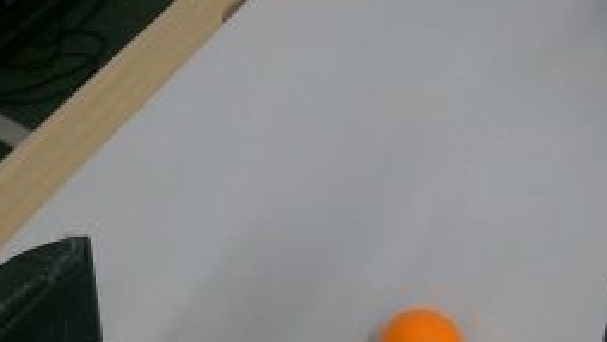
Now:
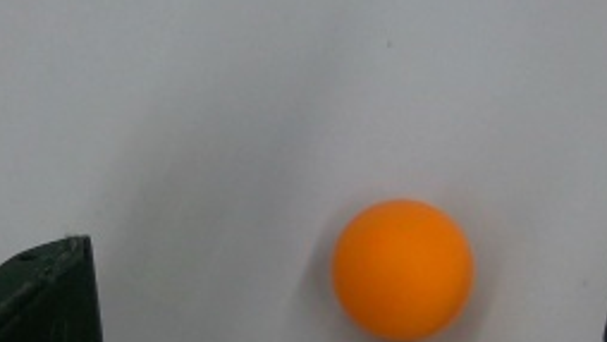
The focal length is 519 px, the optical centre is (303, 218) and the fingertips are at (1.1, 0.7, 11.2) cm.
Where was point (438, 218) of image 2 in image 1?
[444, 319]
